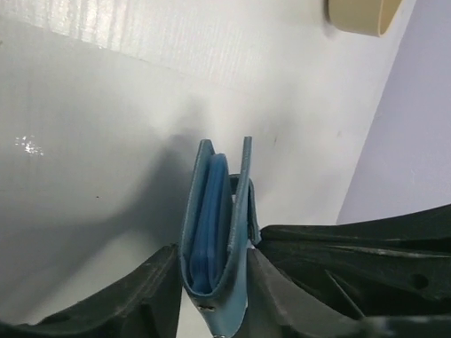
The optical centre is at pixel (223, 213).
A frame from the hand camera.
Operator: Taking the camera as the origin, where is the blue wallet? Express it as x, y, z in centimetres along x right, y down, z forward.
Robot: -0.1, 0.6, 14.2
